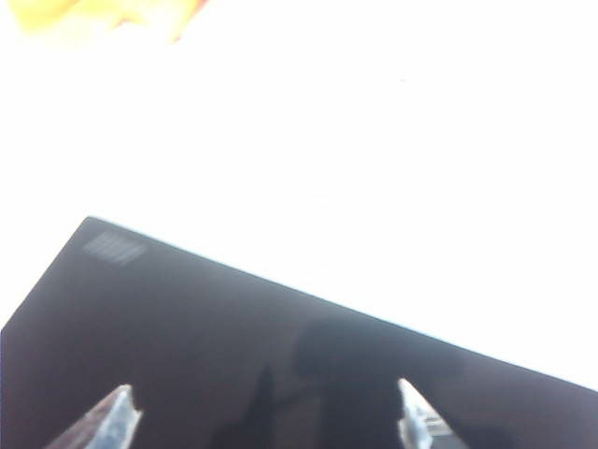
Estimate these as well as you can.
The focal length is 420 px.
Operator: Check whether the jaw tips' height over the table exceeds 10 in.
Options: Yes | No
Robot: No
